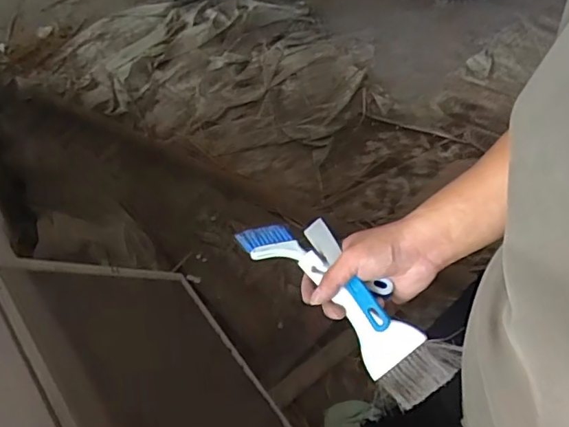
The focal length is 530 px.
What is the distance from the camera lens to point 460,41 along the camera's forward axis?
1914 mm

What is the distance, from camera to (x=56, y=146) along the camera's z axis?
1617 mm

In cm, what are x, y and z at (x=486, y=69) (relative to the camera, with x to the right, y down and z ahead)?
(70.2, -50.3, 188.8)

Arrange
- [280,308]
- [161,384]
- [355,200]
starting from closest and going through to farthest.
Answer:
[161,384] < [280,308] < [355,200]

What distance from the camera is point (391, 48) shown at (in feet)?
6.13

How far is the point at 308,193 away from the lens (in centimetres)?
161.9

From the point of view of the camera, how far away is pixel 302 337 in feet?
4.46

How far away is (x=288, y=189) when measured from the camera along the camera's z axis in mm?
1619

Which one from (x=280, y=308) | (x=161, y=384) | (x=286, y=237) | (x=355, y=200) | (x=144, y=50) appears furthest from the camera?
(x=144, y=50)

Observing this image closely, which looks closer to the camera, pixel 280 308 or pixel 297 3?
pixel 280 308

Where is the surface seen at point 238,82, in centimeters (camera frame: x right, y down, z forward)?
(-15.5, -43.3, 175.0)

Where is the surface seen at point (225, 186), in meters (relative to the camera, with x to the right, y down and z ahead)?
(-0.178, -0.081, 1.587)

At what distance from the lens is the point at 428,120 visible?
5.750 feet

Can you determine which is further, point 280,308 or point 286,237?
point 280,308

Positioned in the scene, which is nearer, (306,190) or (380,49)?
(306,190)

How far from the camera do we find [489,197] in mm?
516

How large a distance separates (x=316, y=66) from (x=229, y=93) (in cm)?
31.4

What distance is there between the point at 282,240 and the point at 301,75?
1.28 meters

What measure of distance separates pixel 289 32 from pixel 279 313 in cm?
98.1

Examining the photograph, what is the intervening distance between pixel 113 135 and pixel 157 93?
0.21 m

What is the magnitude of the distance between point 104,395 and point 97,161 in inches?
28.77

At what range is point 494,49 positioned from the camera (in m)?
1.92

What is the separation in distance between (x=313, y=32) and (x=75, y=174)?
0.94 m
